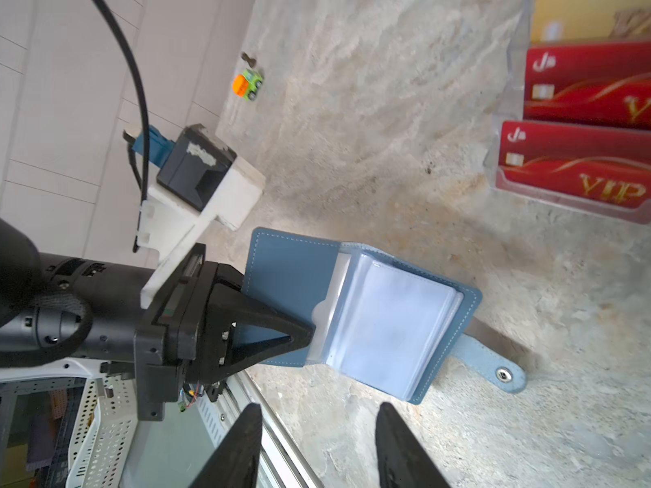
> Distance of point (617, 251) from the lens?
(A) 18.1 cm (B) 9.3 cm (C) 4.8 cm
A
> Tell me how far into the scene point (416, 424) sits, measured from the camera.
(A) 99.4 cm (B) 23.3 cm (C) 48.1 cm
B
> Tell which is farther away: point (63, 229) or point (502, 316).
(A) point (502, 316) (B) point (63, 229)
B
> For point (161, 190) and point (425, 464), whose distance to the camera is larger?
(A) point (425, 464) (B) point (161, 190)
B
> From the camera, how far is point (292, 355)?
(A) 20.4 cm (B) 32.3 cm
A
